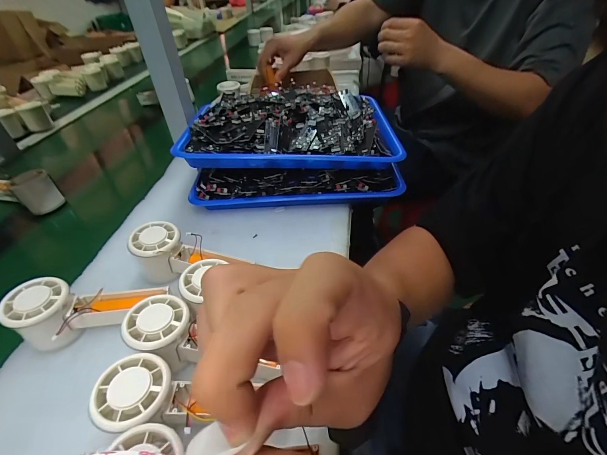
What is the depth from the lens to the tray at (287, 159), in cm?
51.7
